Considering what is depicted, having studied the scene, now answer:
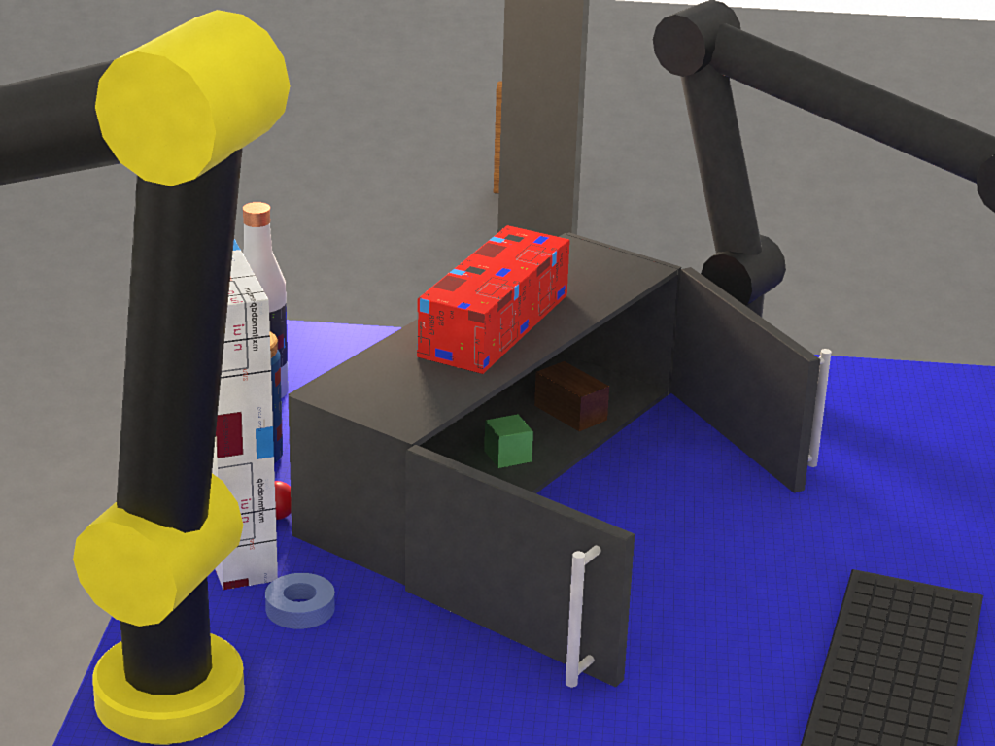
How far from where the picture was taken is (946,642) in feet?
5.89

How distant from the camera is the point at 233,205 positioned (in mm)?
1458

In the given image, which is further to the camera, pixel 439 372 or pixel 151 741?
pixel 439 372

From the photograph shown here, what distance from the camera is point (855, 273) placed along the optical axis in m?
4.62

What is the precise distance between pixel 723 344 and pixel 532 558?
47.6 cm

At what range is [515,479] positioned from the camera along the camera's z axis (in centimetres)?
205.3

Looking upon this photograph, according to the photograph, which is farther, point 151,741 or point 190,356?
point 151,741

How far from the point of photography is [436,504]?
179.7 cm

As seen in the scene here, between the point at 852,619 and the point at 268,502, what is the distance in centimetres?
57.2

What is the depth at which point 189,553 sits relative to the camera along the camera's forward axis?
159.0 cm

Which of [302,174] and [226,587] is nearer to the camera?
[226,587]

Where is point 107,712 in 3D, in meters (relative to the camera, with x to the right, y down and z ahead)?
(-0.340, 0.296, 1.663)

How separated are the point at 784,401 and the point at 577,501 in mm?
245

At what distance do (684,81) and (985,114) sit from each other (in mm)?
3722

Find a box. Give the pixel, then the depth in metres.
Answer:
[492, 299], 1.927 metres

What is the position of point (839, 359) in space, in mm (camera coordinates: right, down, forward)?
(418, -16, 2334)

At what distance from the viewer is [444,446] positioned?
6.925ft

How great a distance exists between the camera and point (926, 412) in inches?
87.55
